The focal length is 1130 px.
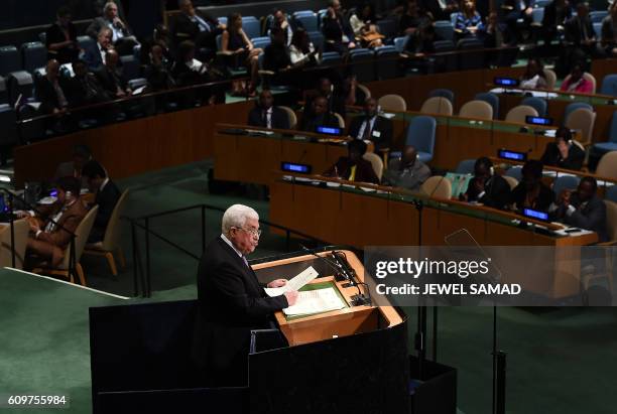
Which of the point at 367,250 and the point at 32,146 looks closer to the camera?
the point at 367,250

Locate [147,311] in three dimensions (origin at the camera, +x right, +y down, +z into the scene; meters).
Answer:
(-0.81, 0.53, 5.73)

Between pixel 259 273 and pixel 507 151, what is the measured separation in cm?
590

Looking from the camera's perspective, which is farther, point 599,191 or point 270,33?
point 270,33

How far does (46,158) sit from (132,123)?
139 cm

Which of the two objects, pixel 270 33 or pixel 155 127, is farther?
pixel 270 33

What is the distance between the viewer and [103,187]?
10297 mm

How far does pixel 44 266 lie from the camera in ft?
32.1

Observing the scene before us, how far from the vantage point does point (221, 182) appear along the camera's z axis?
13062 millimetres

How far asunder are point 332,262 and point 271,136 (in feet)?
22.0

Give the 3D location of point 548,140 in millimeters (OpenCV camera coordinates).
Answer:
(2621, -725, 12352)

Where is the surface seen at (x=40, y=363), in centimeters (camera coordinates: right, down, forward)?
(-169, 99, 714)

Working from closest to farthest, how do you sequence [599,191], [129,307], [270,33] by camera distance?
[129,307]
[599,191]
[270,33]

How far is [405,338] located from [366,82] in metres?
11.1

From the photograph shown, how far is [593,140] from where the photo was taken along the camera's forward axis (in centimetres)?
1380

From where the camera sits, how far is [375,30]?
62.0 feet

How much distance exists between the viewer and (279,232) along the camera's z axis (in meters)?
11.2

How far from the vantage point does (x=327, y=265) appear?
598cm

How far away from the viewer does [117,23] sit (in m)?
16.1

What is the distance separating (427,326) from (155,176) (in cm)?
589

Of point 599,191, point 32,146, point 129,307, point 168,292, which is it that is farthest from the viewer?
point 32,146

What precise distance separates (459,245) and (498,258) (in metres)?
2.57

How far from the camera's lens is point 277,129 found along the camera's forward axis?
41.4 feet
